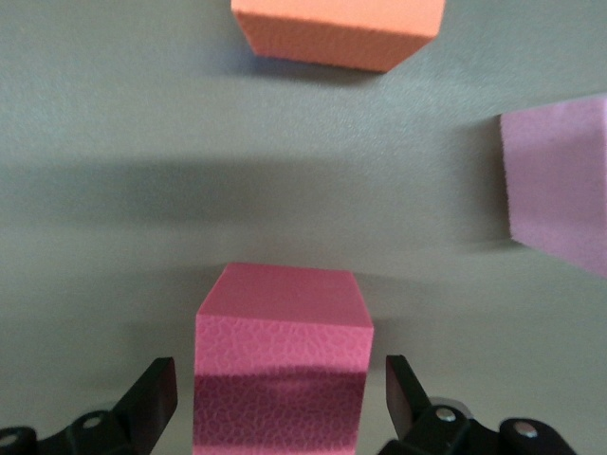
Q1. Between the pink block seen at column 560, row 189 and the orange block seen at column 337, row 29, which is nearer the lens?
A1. orange block

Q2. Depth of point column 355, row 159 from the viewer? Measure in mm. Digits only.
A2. 165

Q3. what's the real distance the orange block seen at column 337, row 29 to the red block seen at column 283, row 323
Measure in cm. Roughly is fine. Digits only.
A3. 9

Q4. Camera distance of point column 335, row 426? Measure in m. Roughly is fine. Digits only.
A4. 0.13

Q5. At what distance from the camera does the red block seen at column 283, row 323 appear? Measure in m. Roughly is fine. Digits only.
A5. 0.12

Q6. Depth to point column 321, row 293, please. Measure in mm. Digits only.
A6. 150

